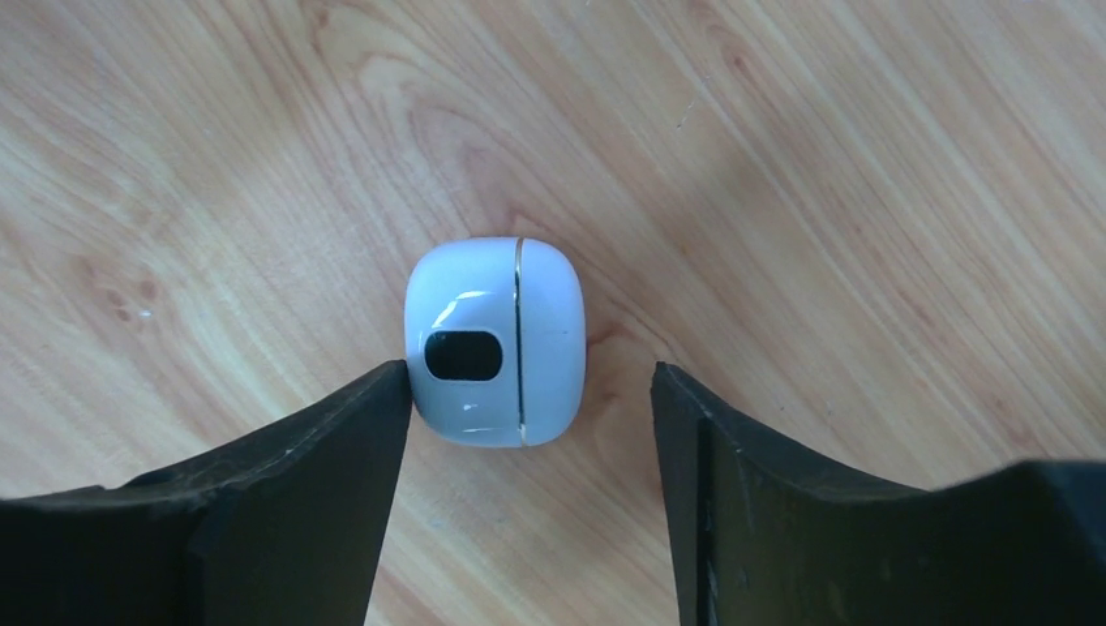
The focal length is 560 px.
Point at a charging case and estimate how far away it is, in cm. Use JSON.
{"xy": [496, 343], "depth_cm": 13.1}
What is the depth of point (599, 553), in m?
0.167
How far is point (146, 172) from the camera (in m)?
0.155
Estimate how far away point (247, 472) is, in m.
0.078
